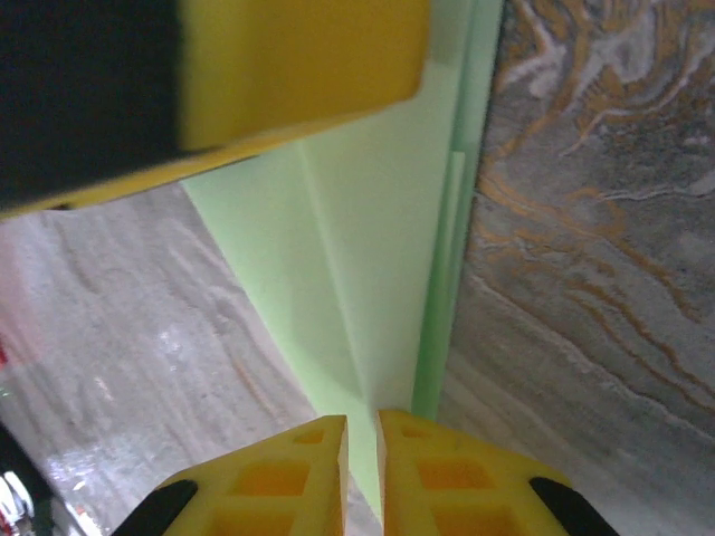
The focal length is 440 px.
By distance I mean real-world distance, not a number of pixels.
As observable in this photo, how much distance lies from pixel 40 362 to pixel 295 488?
220mm

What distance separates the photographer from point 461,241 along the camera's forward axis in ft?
0.268

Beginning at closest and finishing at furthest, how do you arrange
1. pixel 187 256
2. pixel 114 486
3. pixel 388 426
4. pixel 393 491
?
pixel 393 491
pixel 388 426
pixel 187 256
pixel 114 486

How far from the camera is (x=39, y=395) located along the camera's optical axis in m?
0.238

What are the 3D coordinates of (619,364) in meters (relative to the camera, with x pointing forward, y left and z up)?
(0.073, -0.044, -0.016)

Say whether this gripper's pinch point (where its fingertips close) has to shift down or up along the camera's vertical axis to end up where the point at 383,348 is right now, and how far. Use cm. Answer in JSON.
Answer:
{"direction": "up", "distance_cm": 1.8}

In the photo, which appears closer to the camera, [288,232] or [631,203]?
[631,203]

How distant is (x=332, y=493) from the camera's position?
0.211 feet

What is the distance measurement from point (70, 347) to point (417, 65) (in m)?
0.206

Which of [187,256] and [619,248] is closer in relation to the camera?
[619,248]

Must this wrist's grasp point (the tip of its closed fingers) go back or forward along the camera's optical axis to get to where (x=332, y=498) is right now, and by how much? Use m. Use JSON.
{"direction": "back", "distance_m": 0.028}

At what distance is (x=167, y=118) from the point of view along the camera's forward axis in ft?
0.123

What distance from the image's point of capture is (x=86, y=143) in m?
0.037

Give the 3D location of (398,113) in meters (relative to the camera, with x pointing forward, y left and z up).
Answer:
(0.078, -0.007, 0.028)

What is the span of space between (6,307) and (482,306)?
26.2cm

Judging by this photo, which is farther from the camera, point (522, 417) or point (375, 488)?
point (375, 488)

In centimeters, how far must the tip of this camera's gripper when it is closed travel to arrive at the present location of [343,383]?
1.4

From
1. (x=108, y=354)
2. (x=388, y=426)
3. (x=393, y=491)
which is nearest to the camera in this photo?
(x=393, y=491)

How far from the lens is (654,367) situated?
0.071 metres

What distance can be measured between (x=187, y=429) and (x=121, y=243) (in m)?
0.071

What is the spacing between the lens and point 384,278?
0.295ft

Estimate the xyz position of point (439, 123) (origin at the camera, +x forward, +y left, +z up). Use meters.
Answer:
(0.075, -0.014, 0.025)

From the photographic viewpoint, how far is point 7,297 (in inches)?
9.00

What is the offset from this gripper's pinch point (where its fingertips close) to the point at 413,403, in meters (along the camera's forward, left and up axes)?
(0.003, -0.011, 0.005)

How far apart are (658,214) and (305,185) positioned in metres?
0.065

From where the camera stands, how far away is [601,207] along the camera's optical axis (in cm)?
6.9

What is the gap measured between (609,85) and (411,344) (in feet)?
0.189
